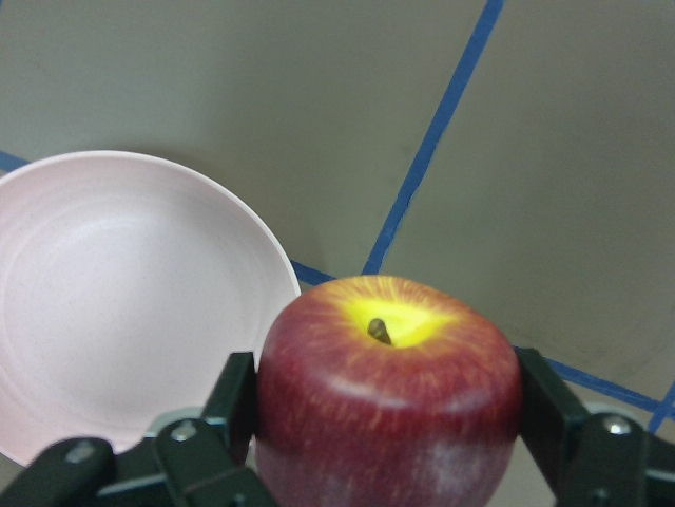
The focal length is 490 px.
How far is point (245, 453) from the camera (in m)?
0.130
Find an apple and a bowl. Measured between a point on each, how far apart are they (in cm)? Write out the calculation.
Apple: at (390, 391), depth ≈ 11.3 cm
Bowl: at (141, 274), depth ≈ 28.5 cm
Offset across the image ≈ 13.0 cm
Depth offset = 28.5 − 11.3 = 17.2 cm
Distance = √(offset across the image² + depth offset²) = √(13.0² + 17.2²) = 21.6 cm
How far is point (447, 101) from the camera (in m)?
0.283
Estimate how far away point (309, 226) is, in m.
0.292
